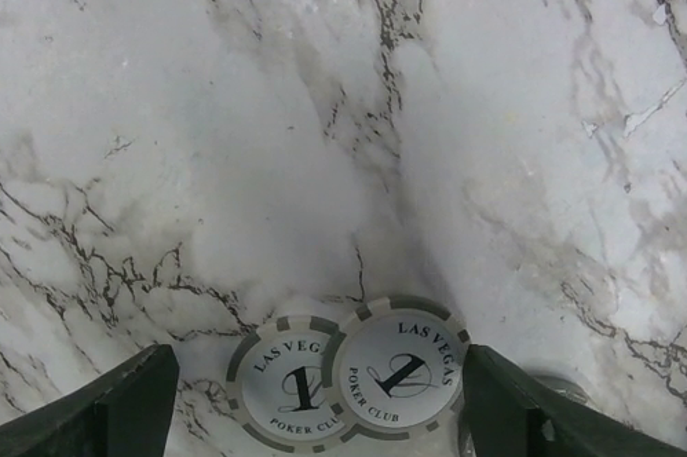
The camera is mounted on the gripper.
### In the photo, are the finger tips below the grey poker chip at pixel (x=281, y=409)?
No.

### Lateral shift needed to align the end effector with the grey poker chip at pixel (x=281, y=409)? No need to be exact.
I'd say 1 centimetre left.

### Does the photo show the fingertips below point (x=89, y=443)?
No.

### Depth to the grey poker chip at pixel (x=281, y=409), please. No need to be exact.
Roughly 16 centimetres from the viewpoint.

